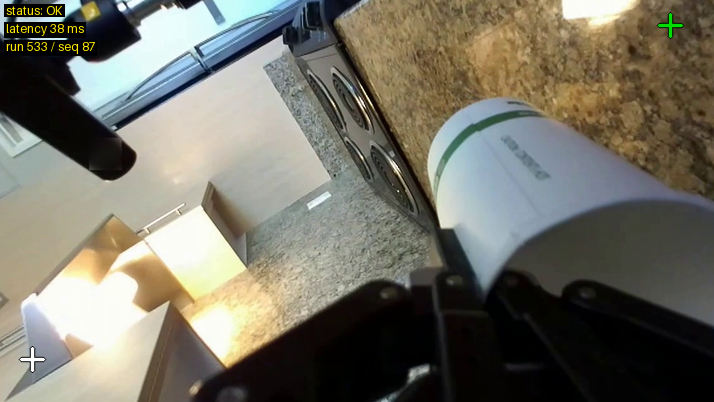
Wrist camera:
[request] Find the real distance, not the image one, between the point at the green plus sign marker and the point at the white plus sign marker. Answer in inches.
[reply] 50.9 inches
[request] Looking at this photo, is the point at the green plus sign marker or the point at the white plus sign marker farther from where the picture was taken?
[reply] the point at the white plus sign marker
